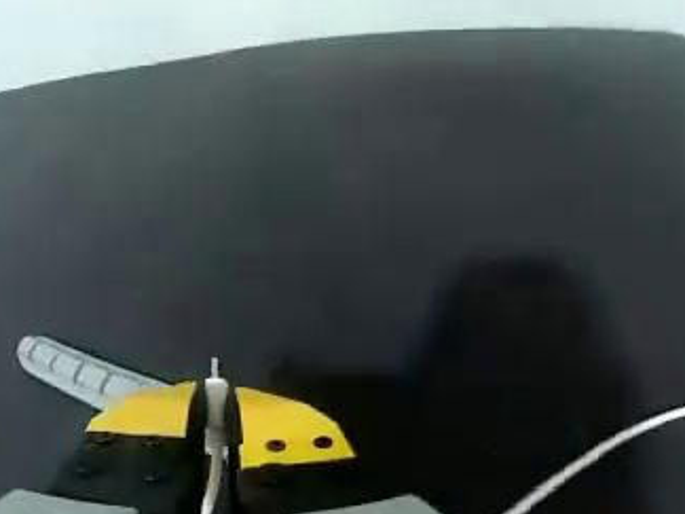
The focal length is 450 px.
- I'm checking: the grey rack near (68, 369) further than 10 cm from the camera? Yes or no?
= yes
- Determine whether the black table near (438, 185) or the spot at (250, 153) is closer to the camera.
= black table near (438, 185)
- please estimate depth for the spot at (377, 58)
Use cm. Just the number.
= 31.5
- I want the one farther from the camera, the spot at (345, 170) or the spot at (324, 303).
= spot at (345, 170)
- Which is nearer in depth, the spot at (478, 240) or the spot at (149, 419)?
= spot at (149, 419)
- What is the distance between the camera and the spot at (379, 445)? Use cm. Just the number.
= 14.4
